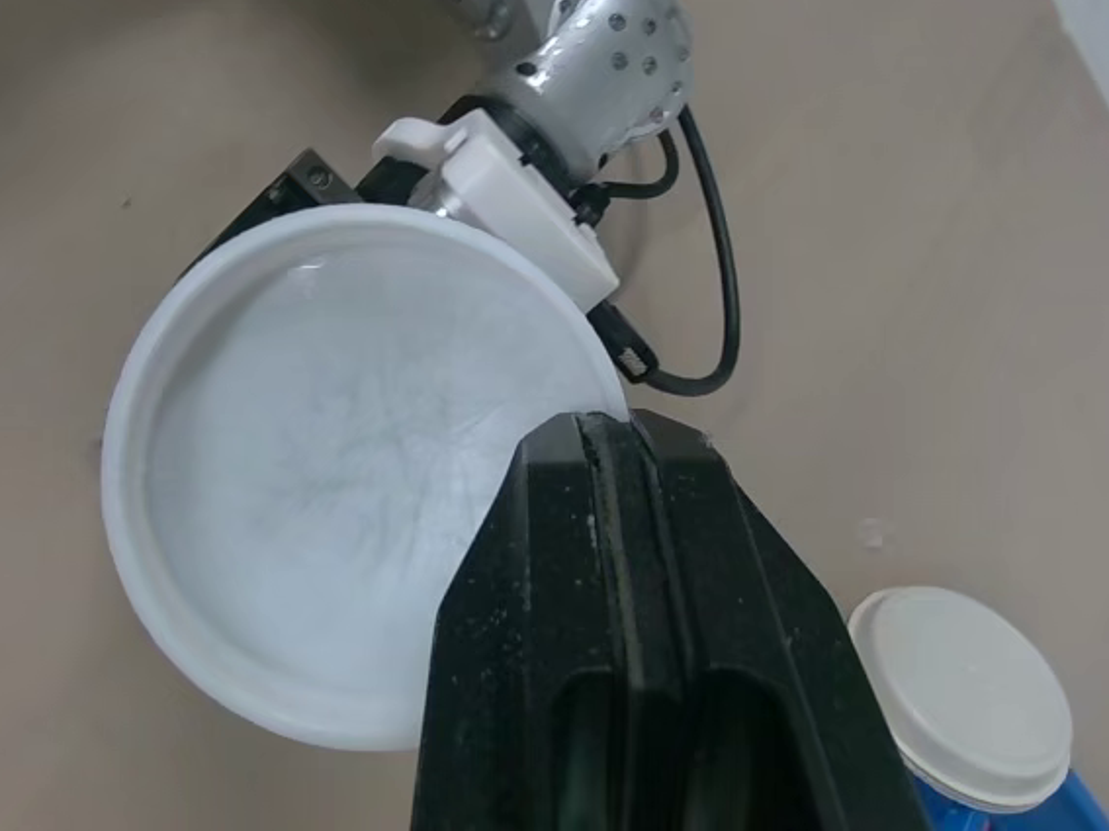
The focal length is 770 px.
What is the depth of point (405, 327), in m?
0.10
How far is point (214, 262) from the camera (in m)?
0.09
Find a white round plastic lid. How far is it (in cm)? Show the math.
Position in the image: (327, 399)
Edges: (190, 675), (476, 231)
Apparent span = √((476 − 190)² + (675 − 231)²) = 528 px
Actual span ≈ 6.4 cm
Distance = focal length × actual span / apparent span = 770 × 6.4 / 528 = 9.3 cm
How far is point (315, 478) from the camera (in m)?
0.10
